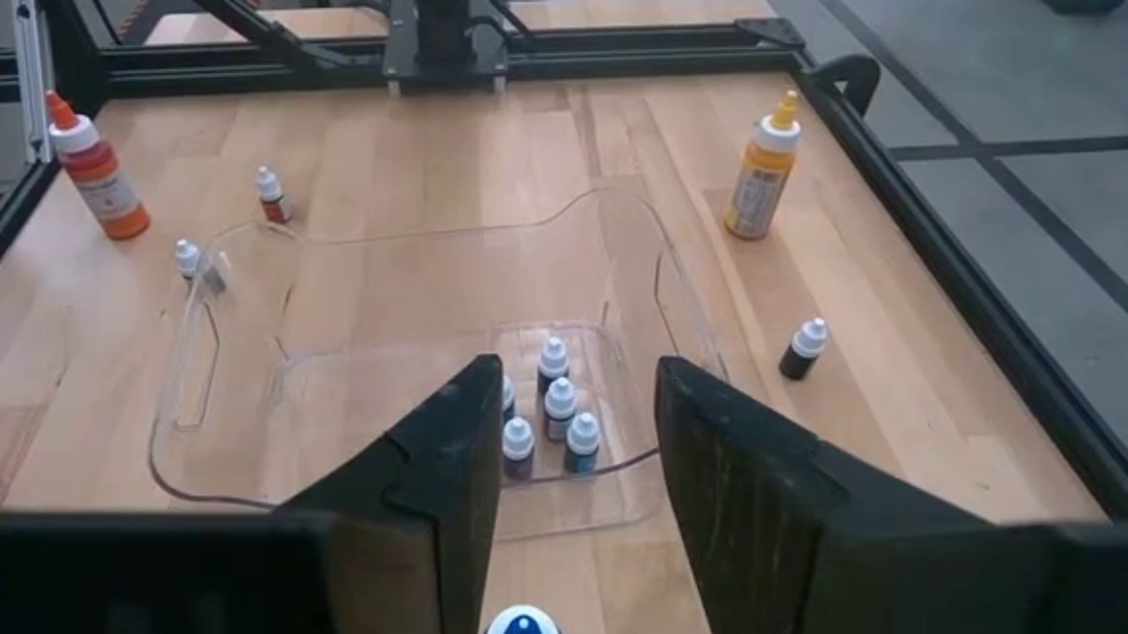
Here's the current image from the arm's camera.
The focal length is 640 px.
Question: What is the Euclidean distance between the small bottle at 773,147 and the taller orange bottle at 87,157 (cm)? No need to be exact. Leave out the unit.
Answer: 49

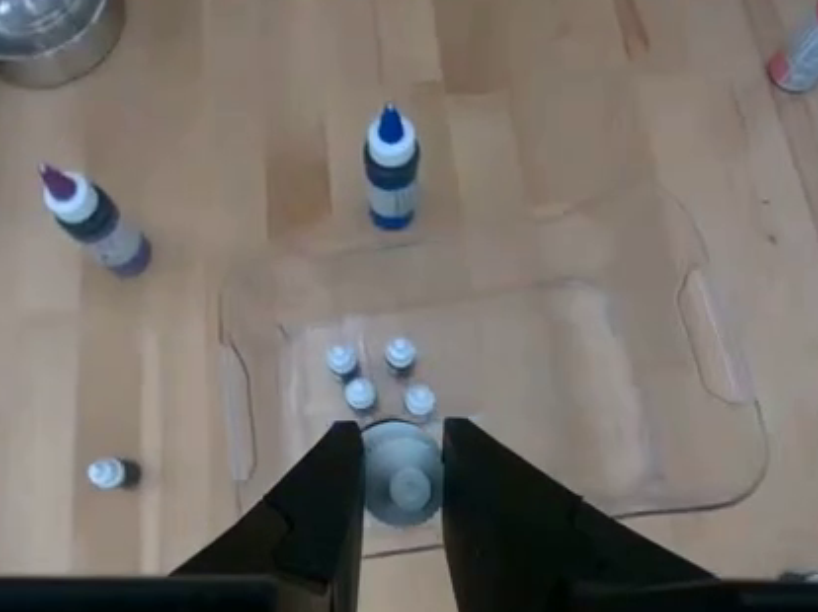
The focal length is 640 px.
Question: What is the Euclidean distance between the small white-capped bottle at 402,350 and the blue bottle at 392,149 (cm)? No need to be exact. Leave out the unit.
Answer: 12

